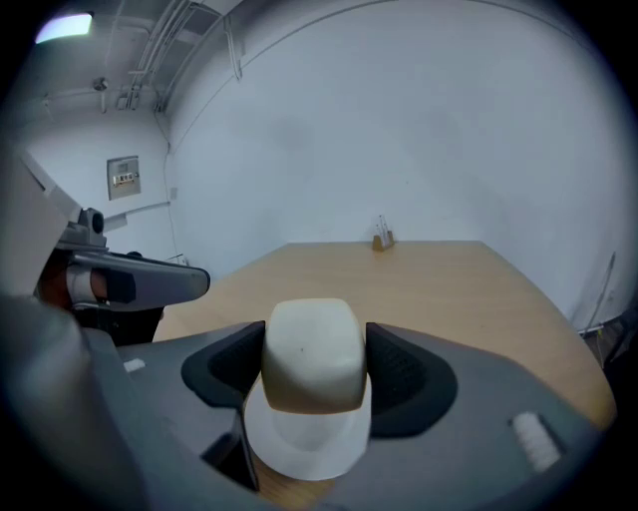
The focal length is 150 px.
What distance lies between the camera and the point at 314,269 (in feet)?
1.569

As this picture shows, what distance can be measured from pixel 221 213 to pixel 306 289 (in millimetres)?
1150

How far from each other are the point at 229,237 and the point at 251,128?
32.83 inches

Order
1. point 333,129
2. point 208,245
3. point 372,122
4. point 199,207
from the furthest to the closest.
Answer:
1. point 208,245
2. point 199,207
3. point 333,129
4. point 372,122

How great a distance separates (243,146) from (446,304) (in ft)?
3.963

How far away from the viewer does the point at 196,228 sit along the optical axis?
145.0cm

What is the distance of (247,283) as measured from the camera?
0.453m

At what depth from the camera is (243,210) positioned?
969 millimetres

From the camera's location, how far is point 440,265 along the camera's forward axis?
1.144 feet

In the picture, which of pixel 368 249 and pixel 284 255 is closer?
pixel 368 249

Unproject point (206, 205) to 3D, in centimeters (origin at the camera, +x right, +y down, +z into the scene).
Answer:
(-104.9, -45.6, 119.7)

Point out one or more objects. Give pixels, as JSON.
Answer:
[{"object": "white round dish", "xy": [304, 445]}]

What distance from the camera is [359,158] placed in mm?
554

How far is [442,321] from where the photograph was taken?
19.6cm

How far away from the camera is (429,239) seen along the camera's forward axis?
1.760 feet

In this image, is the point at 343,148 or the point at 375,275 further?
the point at 343,148

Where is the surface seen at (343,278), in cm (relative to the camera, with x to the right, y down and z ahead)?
(6.7, 6.8, 39.4)

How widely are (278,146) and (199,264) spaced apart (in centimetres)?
191.4
